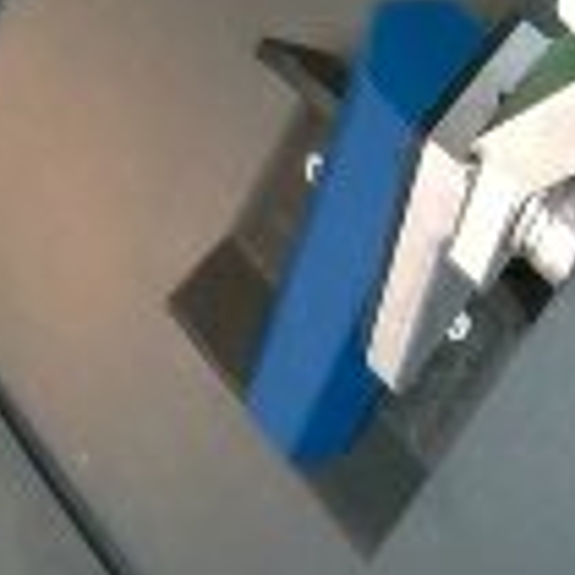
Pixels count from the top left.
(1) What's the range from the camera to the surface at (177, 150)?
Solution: roughly 0.411 m
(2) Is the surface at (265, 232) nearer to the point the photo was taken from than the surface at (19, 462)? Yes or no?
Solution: yes
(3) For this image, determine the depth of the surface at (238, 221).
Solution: roughly 0.396 m
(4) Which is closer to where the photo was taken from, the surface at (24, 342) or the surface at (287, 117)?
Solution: the surface at (287, 117)
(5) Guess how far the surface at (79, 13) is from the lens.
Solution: roughly 0.425 m
